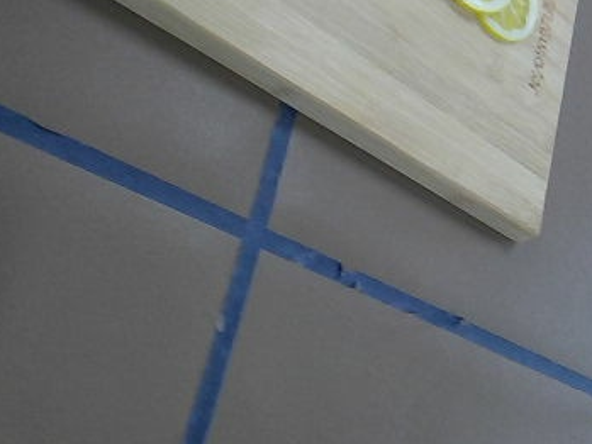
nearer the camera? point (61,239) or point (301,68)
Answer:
point (61,239)
